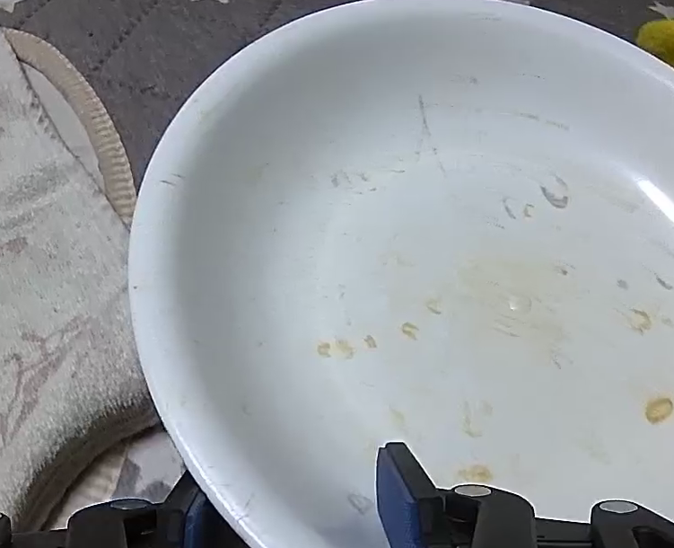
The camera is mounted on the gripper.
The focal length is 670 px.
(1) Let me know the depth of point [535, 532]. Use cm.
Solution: 9.3 cm.
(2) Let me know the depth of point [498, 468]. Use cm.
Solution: 16.4 cm.
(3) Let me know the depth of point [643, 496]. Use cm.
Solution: 15.9 cm.
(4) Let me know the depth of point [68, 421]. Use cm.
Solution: 15.2 cm.
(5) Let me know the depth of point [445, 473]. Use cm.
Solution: 16.2 cm.
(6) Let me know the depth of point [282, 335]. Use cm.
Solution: 17.9 cm.
